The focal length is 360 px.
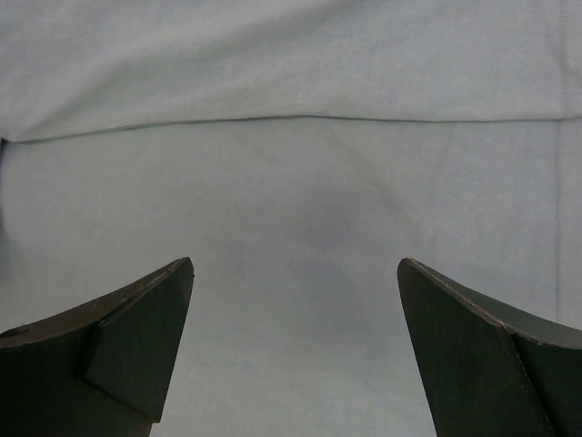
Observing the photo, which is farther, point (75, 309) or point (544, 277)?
point (544, 277)

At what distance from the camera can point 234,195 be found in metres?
0.242

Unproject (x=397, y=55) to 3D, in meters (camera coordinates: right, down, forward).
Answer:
(0.063, -0.106, 0.224)

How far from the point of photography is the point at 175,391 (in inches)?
10.30

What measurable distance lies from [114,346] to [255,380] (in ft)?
0.620

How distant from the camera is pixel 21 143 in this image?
9.93 inches

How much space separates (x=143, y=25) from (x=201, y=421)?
11.08 inches

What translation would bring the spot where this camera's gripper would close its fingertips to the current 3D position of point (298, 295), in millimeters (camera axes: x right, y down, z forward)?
(2, 31, 96)

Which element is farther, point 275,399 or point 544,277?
point 275,399

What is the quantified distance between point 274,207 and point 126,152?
0.109 meters

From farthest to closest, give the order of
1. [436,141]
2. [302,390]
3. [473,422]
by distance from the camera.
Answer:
[302,390]
[436,141]
[473,422]

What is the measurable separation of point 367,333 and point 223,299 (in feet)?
0.337

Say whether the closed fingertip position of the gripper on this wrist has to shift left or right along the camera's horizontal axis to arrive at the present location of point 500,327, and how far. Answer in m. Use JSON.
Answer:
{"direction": "right", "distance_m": 0.045}

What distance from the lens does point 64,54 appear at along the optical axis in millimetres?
243

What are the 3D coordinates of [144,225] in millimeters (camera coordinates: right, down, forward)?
(-108, 1, 250)

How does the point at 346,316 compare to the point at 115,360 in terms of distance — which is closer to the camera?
the point at 115,360

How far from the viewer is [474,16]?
21.8 centimetres

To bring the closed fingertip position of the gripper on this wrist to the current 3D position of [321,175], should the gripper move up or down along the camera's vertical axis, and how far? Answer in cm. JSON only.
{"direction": "up", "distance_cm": 5.0}

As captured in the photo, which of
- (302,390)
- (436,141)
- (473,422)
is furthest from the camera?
(302,390)

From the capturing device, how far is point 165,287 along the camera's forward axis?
4.66 inches

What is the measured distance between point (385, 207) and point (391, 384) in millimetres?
124

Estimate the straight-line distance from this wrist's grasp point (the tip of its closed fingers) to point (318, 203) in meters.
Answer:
0.095

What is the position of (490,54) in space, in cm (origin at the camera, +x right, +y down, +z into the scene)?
(11.9, -10.5, 21.9)

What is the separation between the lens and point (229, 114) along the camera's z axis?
9.32 inches

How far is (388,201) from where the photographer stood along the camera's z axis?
0.234 m

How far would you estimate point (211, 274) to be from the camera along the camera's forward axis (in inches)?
9.82

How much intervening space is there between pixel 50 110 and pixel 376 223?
0.239 metres
